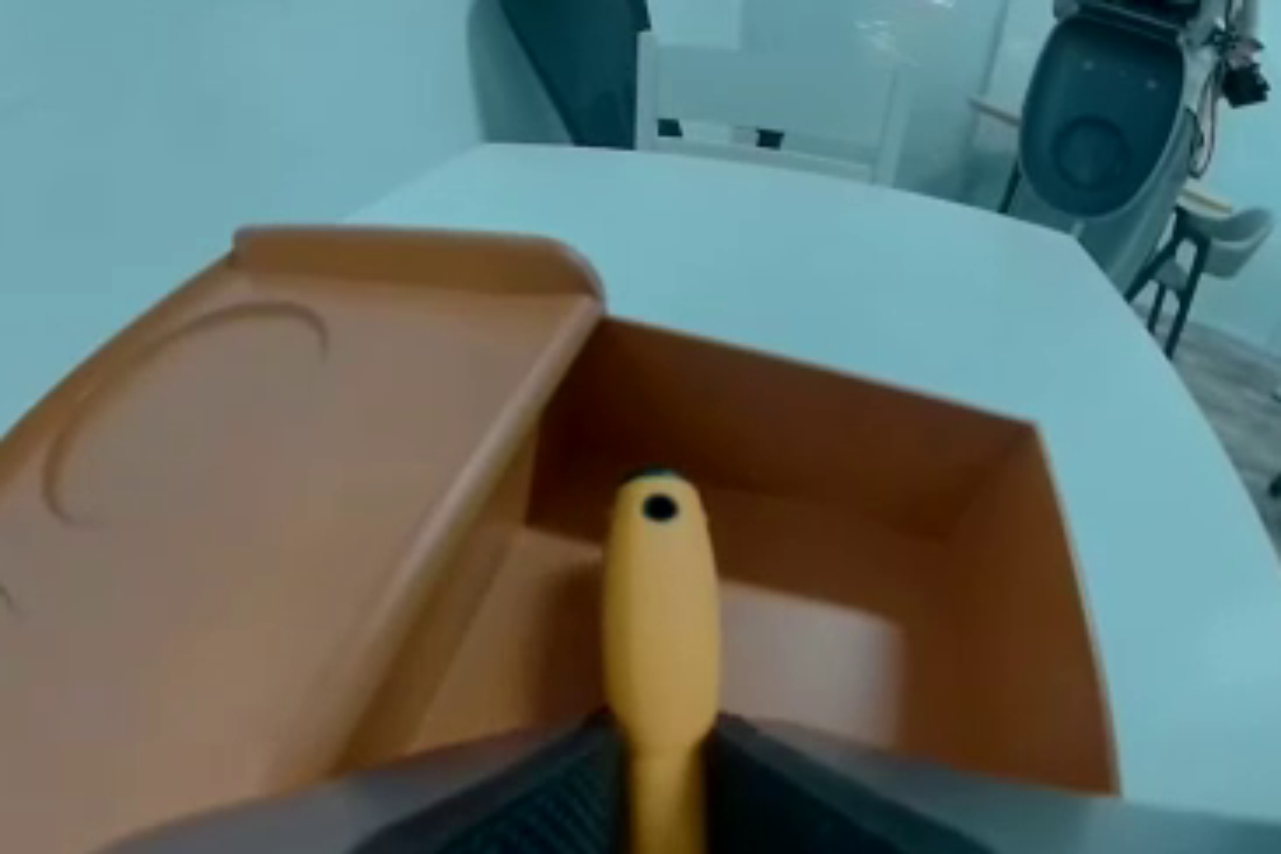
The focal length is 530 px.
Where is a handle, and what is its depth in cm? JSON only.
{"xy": [659, 575], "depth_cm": 11.2}
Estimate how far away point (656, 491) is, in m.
0.121
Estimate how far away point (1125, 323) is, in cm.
29.5
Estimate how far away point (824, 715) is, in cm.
12.3
